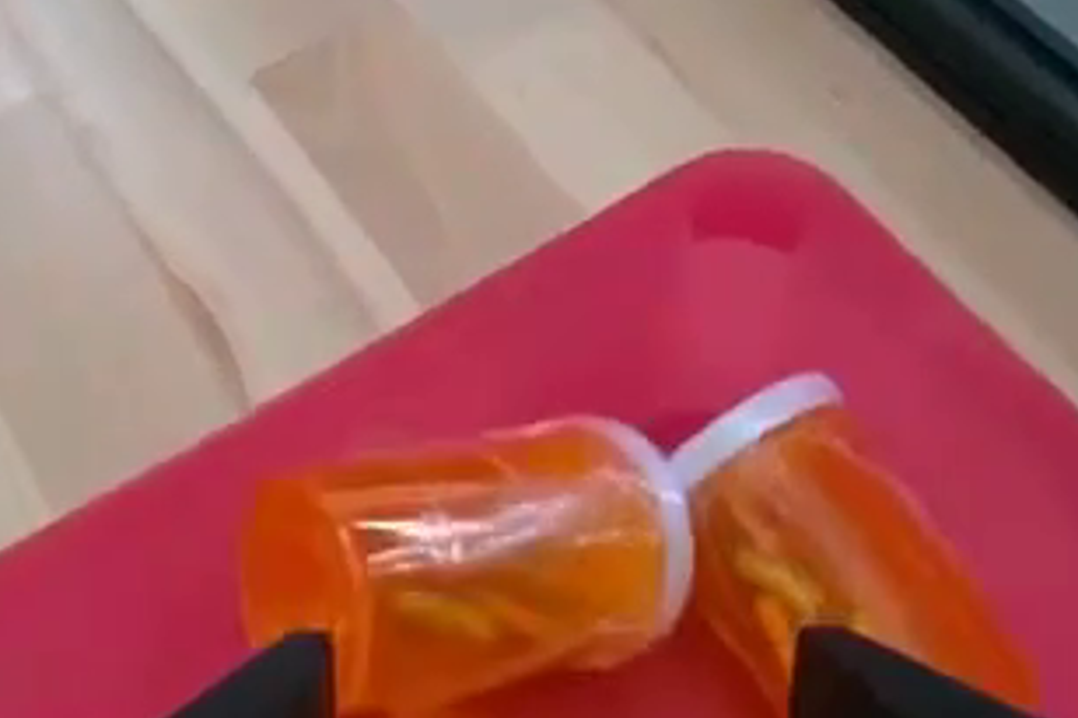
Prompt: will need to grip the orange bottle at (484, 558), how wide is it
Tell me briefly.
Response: Maybe 41 mm.

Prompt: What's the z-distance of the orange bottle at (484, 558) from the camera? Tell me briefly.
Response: Somewhere near 179 mm.

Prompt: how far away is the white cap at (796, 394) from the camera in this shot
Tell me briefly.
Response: It's 205 mm away.

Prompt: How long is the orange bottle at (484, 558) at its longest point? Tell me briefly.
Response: That's around 74 mm.

